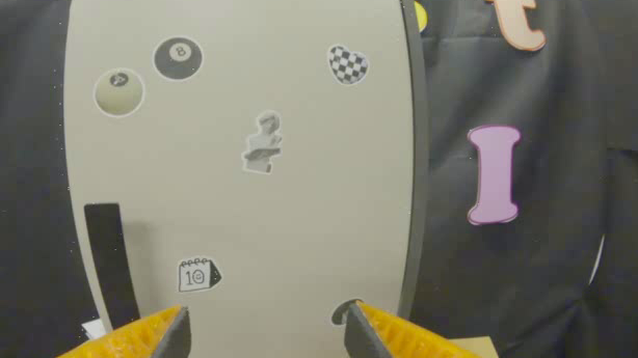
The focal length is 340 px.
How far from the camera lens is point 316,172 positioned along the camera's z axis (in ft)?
1.117

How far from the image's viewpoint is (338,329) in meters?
0.385

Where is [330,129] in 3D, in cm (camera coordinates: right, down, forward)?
(1.3, -5.8, 34.2)

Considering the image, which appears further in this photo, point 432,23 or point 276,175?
point 432,23

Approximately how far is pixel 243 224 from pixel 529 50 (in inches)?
41.64

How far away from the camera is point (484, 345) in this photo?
87.2 centimetres

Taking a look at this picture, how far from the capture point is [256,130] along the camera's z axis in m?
0.307

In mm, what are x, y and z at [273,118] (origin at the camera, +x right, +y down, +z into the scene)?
(-41, -65, 313)

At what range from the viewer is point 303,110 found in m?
0.326

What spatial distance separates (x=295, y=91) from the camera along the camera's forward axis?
32.0cm

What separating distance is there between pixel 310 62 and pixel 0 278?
1.267m

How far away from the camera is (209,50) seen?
0.276 m

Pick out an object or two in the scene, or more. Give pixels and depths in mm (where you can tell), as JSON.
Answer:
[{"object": "dark matt handle strip", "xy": [109, 264]}, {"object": "shoe cabinet door", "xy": [250, 164], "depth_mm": 309}]

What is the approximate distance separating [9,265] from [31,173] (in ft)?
1.278

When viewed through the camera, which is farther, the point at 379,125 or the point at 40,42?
the point at 40,42

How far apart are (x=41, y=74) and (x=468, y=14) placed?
1.485 metres

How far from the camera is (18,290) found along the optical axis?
781 millimetres

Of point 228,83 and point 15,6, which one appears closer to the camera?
point 228,83
